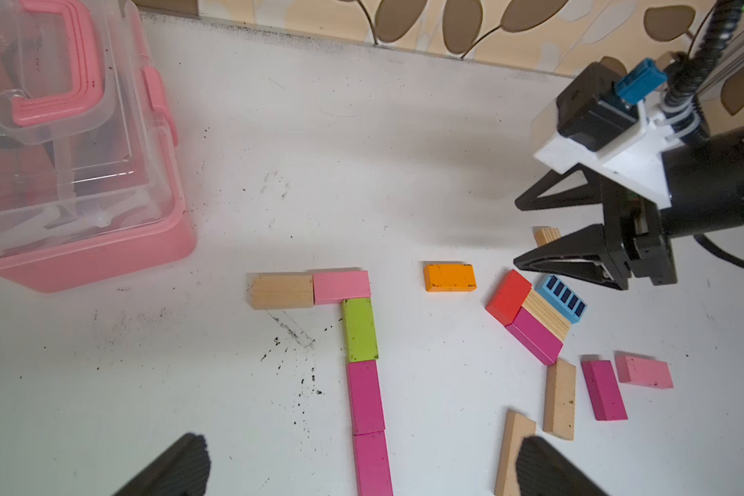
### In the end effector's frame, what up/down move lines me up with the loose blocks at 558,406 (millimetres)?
182 mm down.

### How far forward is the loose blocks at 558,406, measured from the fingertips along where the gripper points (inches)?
6.9 in.

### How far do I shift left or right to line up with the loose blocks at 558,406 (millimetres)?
202 mm right.

